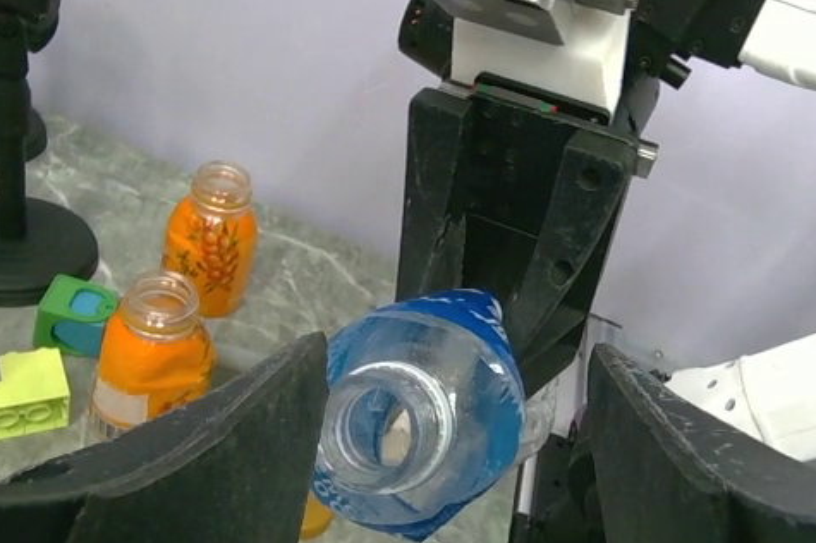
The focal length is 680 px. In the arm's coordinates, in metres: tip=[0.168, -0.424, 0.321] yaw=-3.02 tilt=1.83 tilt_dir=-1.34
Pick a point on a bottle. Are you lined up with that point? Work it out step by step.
Bottle: at (213, 224)
Spot straight below the gripper: (431, 408)
Offset right in the picture ≈ -0.125 m
Offset up in the picture ≈ 0.294 m
Picture right, in the arm's axes = (cos(yaw), sin(yaw)) = (cos(-3.02), sin(-3.02)) = (-0.993, -0.121)
Picture up, in the arm's axes = (-sin(yaw), cos(yaw)) = (0.121, -0.993)
Move = offset right · picture right + offset up · picture up = -0.125 · (-0.993, -0.121) + 0.294 · (0.121, -0.993) = (0.160, -0.277) m
New position = tip + move = (0.168, -0.424) + (0.160, -0.277) = (0.328, -0.701) m
Distance to move = √(0.160² + (-0.277)²) = 0.320 m
Lined up (within 0.02 m)? 0.320 ≥ 0.02, so no
